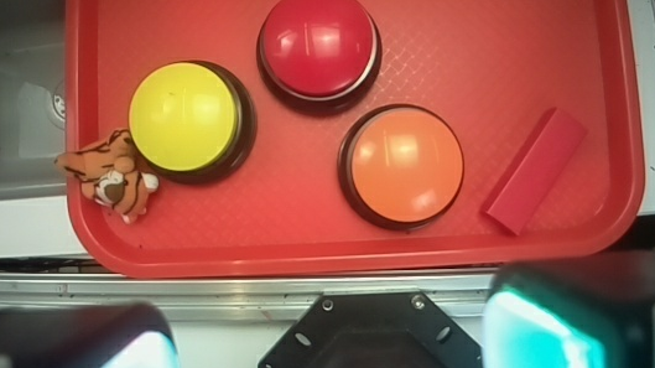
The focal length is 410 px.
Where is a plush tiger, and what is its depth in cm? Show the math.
Location: (103, 166)
Endpoints: (91, 145), (135, 220)
Size in the image = √((135 - 91)² + (220 - 145)²) = 87 px
Actual size ≈ 6.3 cm
Depth = focal length · actual size / size in the image = 410 · 6.3 / 87 = 29.7 cm
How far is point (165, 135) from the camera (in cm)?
27.1
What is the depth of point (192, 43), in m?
0.30
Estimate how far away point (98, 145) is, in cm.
28.8
